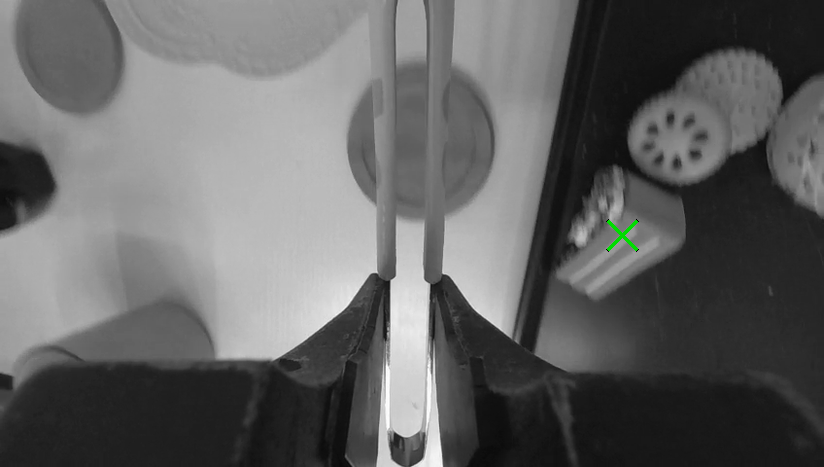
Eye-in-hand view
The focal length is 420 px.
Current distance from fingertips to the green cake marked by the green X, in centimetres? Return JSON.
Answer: {"answer_cm": 11.6}
